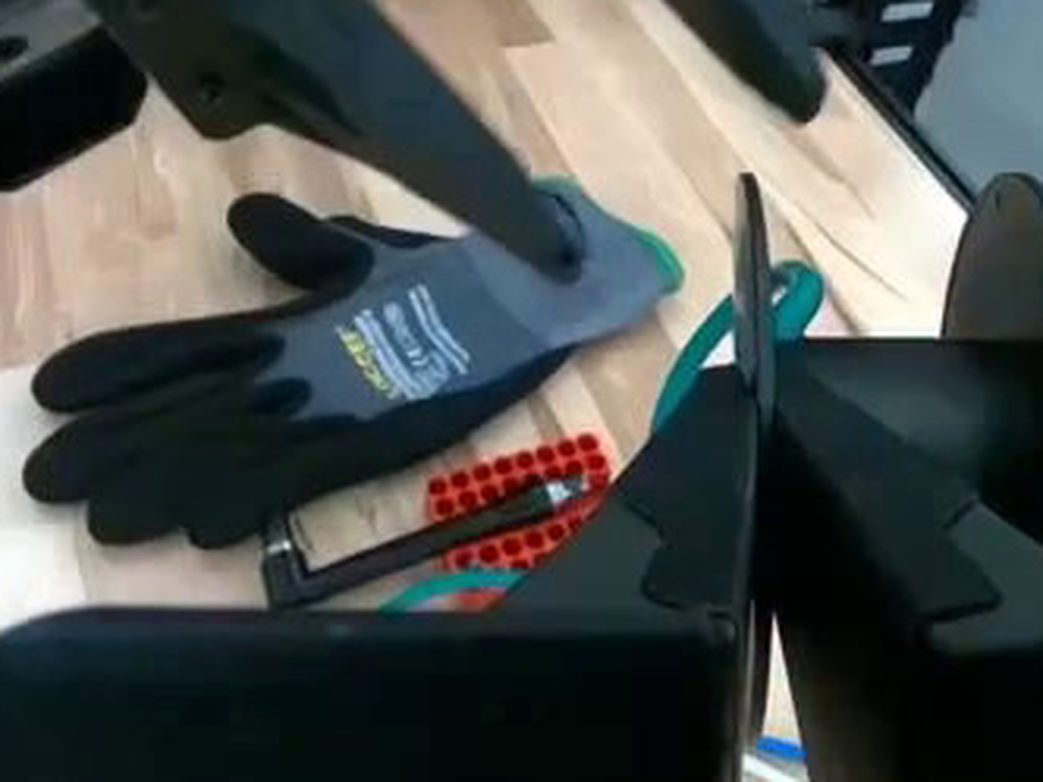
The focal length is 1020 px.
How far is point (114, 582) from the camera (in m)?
0.318
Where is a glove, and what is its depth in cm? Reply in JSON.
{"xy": [243, 409], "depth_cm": 34.7}
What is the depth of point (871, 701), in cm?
6.6
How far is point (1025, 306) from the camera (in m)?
0.121
